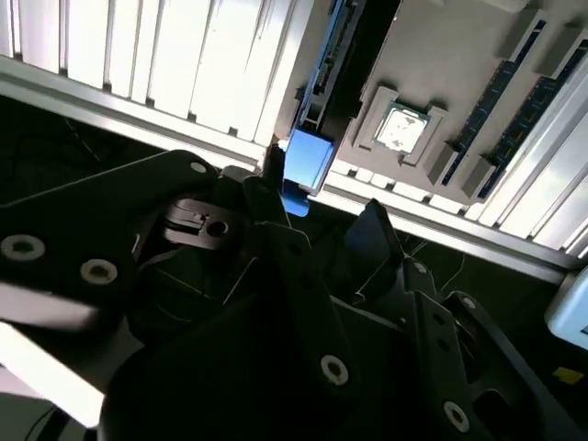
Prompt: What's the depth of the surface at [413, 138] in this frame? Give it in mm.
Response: 310 mm.

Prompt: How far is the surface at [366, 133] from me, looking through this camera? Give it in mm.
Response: 315 mm.

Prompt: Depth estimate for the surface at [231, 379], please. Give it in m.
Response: 0.063 m.

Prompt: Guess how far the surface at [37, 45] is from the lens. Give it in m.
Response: 0.311 m.

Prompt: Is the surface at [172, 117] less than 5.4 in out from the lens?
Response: No.

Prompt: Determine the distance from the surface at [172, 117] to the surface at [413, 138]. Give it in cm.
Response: 21.8 cm.

